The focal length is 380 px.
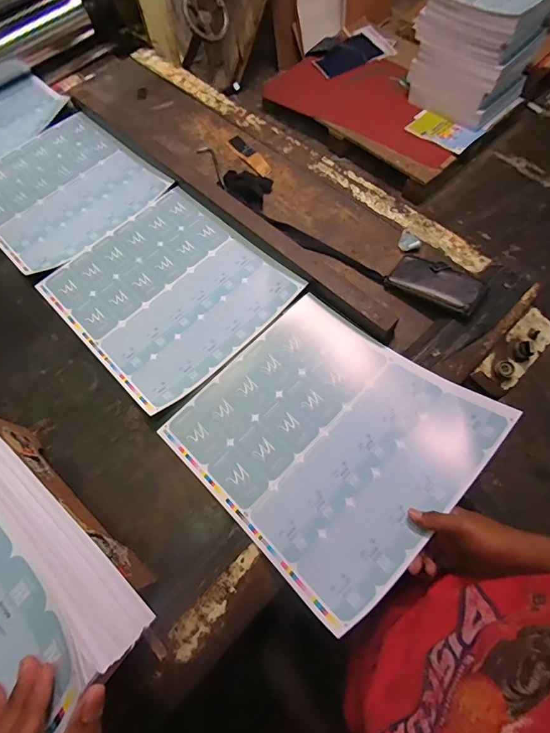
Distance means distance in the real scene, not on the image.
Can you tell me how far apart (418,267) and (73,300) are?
64.4 cm

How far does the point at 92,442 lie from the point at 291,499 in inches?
13.13

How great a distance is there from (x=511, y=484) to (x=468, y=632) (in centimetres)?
110.2

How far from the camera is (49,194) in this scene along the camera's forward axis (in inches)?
33.93

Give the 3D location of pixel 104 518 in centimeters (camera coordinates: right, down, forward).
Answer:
(-25.0, 22.4, 55.8)

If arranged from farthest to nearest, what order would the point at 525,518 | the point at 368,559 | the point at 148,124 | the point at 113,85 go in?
1. the point at 525,518
2. the point at 113,85
3. the point at 148,124
4. the point at 368,559

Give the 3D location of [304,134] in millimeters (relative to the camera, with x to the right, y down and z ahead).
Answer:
(162, -1276, 2097)

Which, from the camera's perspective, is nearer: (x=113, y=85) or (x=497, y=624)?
(x=497, y=624)

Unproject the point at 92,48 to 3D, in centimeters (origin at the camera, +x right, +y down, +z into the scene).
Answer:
(-54.1, -94.6, 114.0)

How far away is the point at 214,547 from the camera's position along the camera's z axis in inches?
21.12

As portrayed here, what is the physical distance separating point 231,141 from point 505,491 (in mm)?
1345

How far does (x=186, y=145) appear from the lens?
0.899 m

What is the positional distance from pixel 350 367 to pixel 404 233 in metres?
0.312

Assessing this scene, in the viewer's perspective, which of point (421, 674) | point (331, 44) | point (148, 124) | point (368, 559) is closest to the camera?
point (421, 674)

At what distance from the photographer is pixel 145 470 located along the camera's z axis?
0.588 meters

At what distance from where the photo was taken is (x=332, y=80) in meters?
2.042

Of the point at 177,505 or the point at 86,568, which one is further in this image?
the point at 177,505

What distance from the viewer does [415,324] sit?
2.169 ft

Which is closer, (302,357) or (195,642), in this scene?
(195,642)

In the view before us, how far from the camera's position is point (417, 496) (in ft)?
1.597

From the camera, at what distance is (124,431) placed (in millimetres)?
618

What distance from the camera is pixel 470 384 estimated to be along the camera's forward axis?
0.603m

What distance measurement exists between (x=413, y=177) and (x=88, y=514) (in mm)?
1847
